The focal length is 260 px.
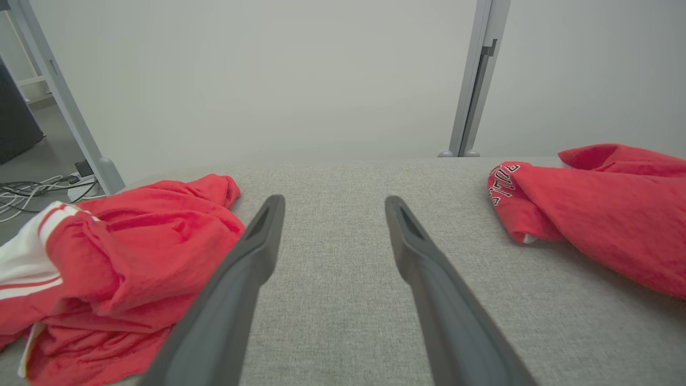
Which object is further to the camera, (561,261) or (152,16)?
(152,16)

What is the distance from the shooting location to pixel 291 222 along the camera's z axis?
0.879ft

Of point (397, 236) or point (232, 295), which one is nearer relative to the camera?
point (232, 295)

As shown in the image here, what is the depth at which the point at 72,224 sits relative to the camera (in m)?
0.153

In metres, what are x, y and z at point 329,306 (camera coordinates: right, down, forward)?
(-0.009, 0.087, 0.187)

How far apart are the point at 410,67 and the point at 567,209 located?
47.9cm

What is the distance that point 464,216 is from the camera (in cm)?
26.2

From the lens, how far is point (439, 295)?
65mm

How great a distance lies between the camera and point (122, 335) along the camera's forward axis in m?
0.159

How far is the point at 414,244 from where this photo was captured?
7.9 cm

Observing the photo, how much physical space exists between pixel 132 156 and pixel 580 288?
38.02 inches

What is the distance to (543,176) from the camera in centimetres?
22.5

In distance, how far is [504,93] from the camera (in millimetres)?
608

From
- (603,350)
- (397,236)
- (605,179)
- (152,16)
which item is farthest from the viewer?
(152,16)

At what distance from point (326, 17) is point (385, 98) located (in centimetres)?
21.6

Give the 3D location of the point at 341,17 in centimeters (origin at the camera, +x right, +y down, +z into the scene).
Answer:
(-0.3, -34.8, 54.0)

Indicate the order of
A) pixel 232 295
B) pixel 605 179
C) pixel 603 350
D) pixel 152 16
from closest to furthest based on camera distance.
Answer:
1. pixel 232 295
2. pixel 603 350
3. pixel 605 179
4. pixel 152 16

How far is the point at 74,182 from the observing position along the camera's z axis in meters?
1.053

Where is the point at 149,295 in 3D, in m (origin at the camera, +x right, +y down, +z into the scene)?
(-0.109, 0.063, 0.144)

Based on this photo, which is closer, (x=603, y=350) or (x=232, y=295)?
(x=232, y=295)

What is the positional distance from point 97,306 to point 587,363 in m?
0.284

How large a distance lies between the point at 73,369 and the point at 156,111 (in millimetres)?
672

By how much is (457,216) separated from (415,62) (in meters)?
0.442
